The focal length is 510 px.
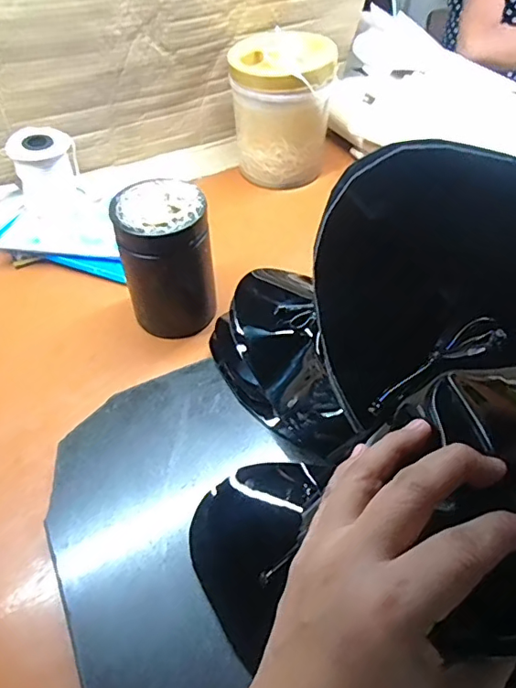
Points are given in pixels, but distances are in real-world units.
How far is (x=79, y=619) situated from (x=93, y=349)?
0.289 metres

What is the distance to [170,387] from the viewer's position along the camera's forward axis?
50.6 centimetres

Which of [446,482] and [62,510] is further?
[62,510]

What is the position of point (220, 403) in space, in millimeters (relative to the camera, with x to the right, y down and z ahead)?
(-36, 57, 494)

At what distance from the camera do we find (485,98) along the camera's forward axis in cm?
69.0

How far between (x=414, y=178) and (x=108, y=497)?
0.339 m

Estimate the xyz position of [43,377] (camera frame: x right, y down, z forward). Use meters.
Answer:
(-0.229, 0.036, 0.549)

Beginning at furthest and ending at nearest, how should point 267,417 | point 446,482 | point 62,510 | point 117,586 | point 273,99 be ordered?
point 273,99 > point 267,417 > point 62,510 > point 117,586 > point 446,482

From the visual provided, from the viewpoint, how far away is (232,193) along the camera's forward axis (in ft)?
2.519

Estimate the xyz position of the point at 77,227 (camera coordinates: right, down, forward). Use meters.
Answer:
(-0.232, -0.150, 0.661)

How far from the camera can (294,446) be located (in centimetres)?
45.9

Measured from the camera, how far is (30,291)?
62.5cm

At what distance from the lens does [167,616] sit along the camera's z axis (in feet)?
1.223

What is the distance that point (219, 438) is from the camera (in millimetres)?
469

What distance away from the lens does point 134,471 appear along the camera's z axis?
1.465 feet

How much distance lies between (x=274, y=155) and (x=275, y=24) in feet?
0.613

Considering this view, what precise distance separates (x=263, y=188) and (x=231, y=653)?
613 mm

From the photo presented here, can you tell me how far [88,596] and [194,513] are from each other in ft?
0.315

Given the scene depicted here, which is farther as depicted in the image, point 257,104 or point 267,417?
point 257,104

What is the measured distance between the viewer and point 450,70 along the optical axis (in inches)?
27.88

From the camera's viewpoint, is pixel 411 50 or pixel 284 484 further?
pixel 411 50

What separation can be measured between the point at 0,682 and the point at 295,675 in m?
0.330

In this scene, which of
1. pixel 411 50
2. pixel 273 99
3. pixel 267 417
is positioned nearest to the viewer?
pixel 267 417
